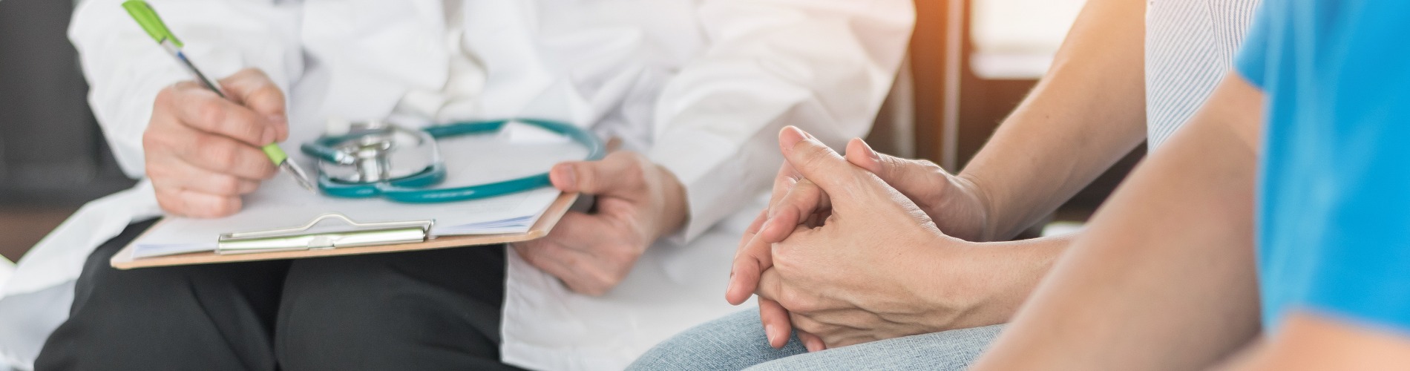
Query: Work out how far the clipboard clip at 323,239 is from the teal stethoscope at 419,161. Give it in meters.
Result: My estimate is 0.151 meters.
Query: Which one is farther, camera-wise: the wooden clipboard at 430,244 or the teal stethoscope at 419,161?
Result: The teal stethoscope is farther.
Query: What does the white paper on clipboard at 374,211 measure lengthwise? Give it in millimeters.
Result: 302 millimeters, roughly.
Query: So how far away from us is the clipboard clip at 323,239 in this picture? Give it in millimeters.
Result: Around 843 millimeters.
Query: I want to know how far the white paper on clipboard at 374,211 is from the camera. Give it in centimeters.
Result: 91.3 centimeters from the camera.
